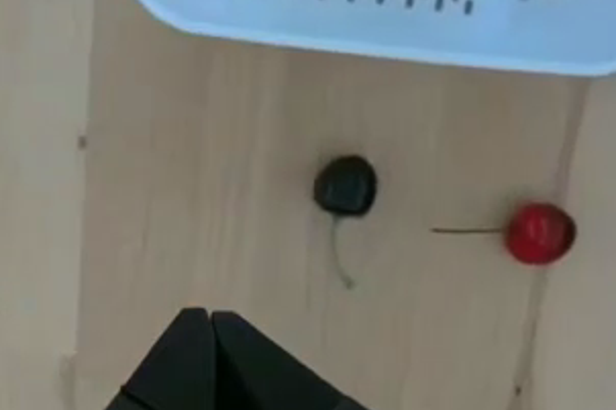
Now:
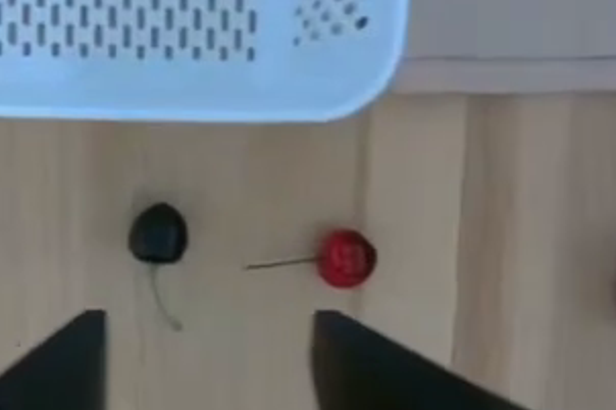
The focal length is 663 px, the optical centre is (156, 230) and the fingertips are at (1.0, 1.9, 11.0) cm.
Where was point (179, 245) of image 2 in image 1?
[367, 199]
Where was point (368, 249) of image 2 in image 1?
[567, 226]
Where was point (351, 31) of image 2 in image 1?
out of view
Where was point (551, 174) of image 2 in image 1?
out of view
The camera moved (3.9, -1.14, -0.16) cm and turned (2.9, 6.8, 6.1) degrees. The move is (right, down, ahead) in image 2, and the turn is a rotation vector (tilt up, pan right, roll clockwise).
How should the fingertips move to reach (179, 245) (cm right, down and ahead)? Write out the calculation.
Same point in image 1: (367, 199)
Lens distortion: small
Corrected for the turn = (367, 199) rotated by (-2.9, -6.8, -6.1) degrees = (280, 216)
Parallax in x = 280 − 179 = 101 px
Pixels from centre = 280 − 156 = 124 px
Depth = (focal length × move right − pixels from centre × move ahead) ÷ parallax = (663 × 3.9 − 124 × (-0.16)) ÷ 101 = (2585.7 − (-19.84)) ÷ 101 = 2605.54 ÷ 101 = 25.8 cm
Right of the camera = (x − centre x) × depth ÷ focal length = (179 − 156) × 25.8 ÷ 663 = 0.9 cm
Down from the camera = (y − centre y) × depth ÷ focal length = (245 − 230) × 25.8 ÷ 663 = 0.6 cm
From the fingertips = (right, down, depth) − fingertips = (0.9, 0.6, 25.8) − (1.0, 1.9, 11.0) = (-0.1, -1.3, 14.8) cm
Between the fingers? no
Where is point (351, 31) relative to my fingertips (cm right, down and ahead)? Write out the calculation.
Same point in image 1: out of view, so can't triangulate
Depth ≈ 20.4 cm
Right of the camera = (x − centre x) × depth ÷ focal length = (351 − 156) × 20.4 ÷ 663 = 6.0 cm
Down from the camera = (y − centre y) × depth ÷ focal length = (31 − 230) × 20.4 ÷ 663 = -6.1 cm
From the fingertips = (right, down, depth) − fingertips = (6.0, -6.1, 20.4) − (1.0, 1.9, 11.0) = (5.0, -8.0, 9.4) cm
Between the fingers? no
